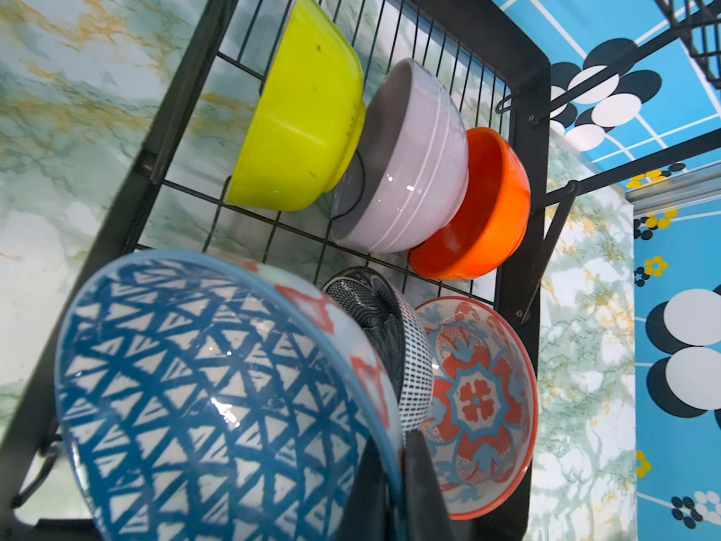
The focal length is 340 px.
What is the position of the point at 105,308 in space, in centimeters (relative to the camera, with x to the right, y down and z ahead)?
(-7.9, 1.1, 11.1)

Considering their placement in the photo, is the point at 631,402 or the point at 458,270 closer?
the point at 458,270

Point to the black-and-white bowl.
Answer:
[381, 320]

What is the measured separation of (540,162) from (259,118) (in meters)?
0.277

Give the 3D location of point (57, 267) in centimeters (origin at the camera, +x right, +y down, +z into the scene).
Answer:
(-16.6, -0.2, 19.6)

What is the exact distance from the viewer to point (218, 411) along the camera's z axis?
0.481 ft

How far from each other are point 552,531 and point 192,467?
0.391 metres

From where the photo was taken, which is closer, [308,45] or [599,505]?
[308,45]

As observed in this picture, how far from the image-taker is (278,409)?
0.145 metres

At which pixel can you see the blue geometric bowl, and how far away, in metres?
[204, 408], 0.145 metres

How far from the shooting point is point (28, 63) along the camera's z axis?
7.91 inches

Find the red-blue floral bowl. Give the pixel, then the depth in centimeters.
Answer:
[480, 408], 23.8 centimeters

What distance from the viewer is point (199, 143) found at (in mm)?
238

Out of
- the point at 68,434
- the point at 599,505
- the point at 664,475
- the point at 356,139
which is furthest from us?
the point at 664,475

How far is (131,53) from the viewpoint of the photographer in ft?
0.741

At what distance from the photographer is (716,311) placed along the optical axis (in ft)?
1.407

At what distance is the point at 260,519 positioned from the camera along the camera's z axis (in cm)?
13.5

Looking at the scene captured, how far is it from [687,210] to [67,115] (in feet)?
2.446

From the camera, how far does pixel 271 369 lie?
144 millimetres

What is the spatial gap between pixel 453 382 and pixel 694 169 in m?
0.526
